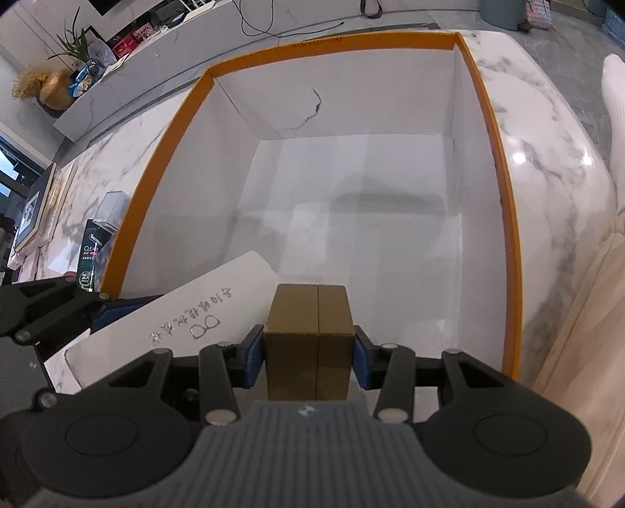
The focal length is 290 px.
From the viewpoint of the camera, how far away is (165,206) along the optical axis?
192 millimetres

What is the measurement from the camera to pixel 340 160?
0.25 metres

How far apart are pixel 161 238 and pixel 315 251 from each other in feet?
0.39

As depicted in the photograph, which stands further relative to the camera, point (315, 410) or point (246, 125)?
point (246, 125)

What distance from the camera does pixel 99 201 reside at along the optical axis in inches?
15.60

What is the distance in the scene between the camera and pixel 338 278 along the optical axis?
0.714 feet

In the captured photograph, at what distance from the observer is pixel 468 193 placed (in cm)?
17.2

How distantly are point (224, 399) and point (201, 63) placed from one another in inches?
72.96

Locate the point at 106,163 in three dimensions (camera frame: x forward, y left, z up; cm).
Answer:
(44.1, 39.8, 19.2)

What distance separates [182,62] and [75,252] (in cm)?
153.7

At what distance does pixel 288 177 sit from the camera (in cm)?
26.6

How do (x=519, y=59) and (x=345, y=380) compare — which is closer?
(x=345, y=380)

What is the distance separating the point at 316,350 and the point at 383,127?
0.683 feet

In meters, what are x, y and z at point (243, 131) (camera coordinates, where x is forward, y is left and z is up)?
(0.266, 0.068, 0.131)

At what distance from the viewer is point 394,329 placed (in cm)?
19.2

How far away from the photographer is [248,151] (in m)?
0.28

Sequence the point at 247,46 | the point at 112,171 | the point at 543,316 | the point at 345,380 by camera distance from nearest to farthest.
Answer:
1. the point at 345,380
2. the point at 543,316
3. the point at 112,171
4. the point at 247,46

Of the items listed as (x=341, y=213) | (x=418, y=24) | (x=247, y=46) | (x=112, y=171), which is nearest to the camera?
(x=341, y=213)

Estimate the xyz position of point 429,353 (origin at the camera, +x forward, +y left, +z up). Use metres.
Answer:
(0.179, -0.080, -0.062)

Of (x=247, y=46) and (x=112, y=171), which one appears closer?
(x=112, y=171)

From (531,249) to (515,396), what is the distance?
0.17 meters

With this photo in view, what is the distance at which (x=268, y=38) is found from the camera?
3.933 ft

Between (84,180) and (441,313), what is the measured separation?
67.2cm
